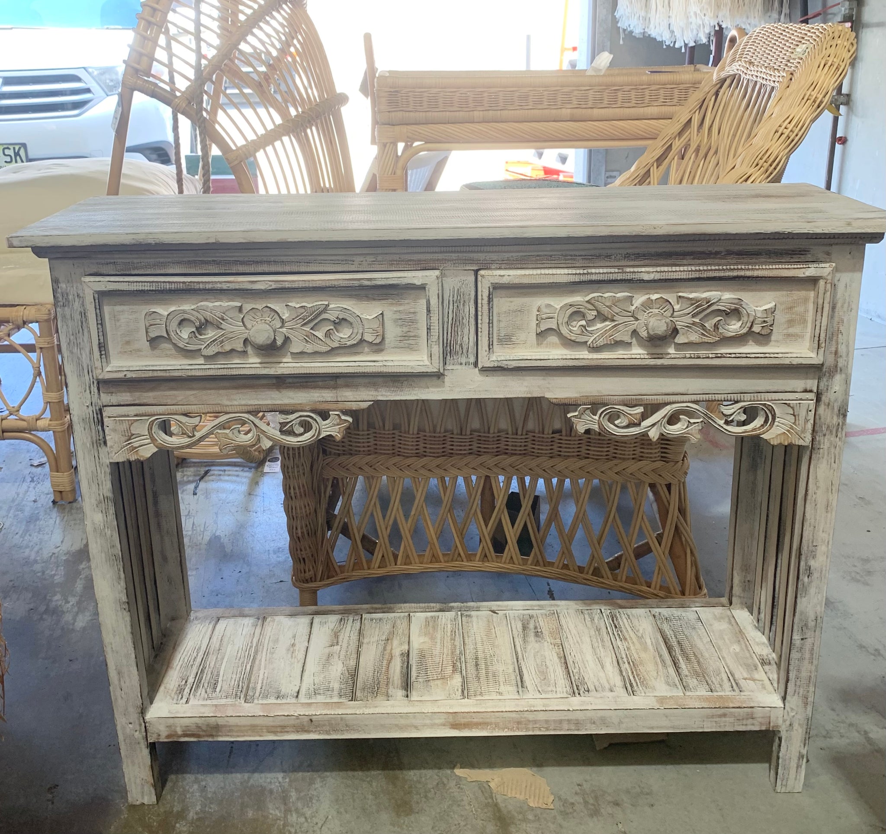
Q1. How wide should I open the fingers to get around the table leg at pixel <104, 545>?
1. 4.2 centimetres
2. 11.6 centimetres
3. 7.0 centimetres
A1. 1

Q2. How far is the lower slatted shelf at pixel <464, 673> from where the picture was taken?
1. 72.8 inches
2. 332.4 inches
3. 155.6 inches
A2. 1

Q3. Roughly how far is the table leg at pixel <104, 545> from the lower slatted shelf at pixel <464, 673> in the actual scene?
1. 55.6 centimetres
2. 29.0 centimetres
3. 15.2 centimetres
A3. 1

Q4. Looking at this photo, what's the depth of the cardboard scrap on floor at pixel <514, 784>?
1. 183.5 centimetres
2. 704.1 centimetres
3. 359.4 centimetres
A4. 1

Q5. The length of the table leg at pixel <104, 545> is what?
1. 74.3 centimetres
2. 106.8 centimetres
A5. 1

